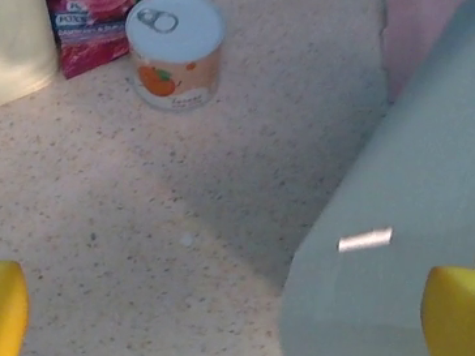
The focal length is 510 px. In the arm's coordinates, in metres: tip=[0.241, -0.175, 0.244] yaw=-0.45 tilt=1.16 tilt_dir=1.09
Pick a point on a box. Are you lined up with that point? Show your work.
Box: pixel (426, 185)
Spot straight below the gripper: below the image
Error right in the image ≈ 0.067 m
Error up in the image ≈ 0.051 m
Image right, in the arm's axes = (cos(yaw), sin(yaw)) = (cos(-0.45), sin(-0.45)) = (0.900, -0.435)
Image up, in the arm's axes = (-sin(yaw), cos(yaw)) = (0.435, 0.900)
Move = error right × image right + error up × image up = 0.067 × (0.900, -0.435) + 0.051 × (0.435, 0.900) = (0.082, 0.017) m
Goal = tip + move = (0.241, -0.175) + (0.082, 0.017) = (0.323, -0.158) m
Length of the move = √(0.082² + 0.017²) = 0.084 m
Lined up (within 0.02 m)? 0.084 ≥ 0.02, so no
